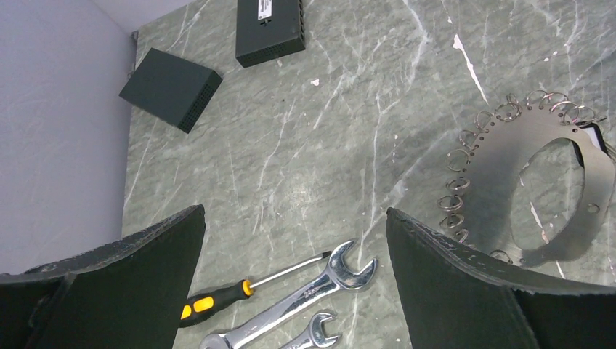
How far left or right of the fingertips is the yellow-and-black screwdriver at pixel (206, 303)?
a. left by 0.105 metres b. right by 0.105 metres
a
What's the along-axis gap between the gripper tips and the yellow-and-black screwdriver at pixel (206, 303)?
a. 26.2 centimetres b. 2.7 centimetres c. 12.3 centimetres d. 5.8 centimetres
b
